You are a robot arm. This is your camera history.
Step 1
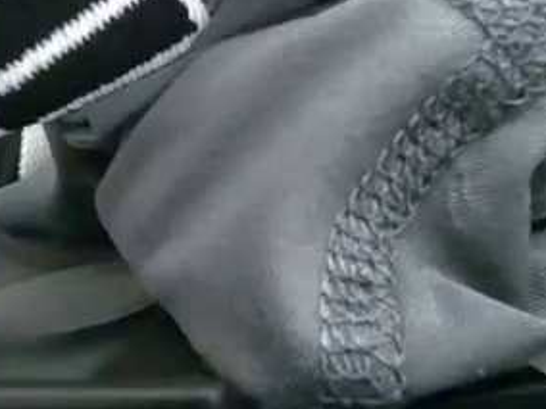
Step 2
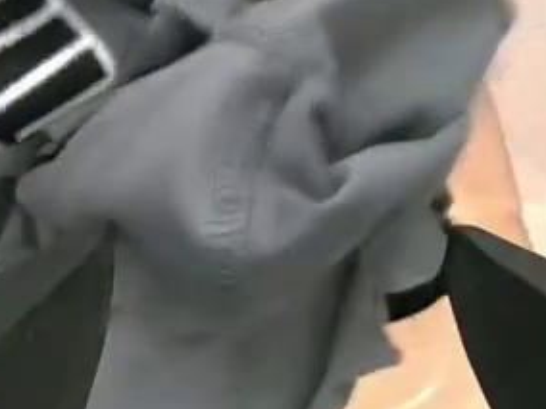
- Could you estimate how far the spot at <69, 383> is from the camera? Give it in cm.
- About 8.6 centimetres
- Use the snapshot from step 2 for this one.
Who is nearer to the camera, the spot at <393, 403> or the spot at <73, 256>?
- The spot at <73, 256>
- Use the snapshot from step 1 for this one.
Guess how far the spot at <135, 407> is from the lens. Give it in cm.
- About 3.5 centimetres
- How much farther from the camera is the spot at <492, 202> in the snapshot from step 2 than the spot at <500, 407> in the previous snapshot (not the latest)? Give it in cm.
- 23.5 centimetres
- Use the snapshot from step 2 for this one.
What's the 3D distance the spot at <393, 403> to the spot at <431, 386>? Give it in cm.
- About 1.9 centimetres
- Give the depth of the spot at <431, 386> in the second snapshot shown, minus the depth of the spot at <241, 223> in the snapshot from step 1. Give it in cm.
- 21.5 centimetres
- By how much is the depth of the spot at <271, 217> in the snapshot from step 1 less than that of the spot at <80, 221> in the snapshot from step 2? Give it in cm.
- 4.6 centimetres
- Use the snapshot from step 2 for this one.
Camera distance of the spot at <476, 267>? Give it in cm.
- About 9.8 centimetres
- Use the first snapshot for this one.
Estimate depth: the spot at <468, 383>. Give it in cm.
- About 6.1 centimetres
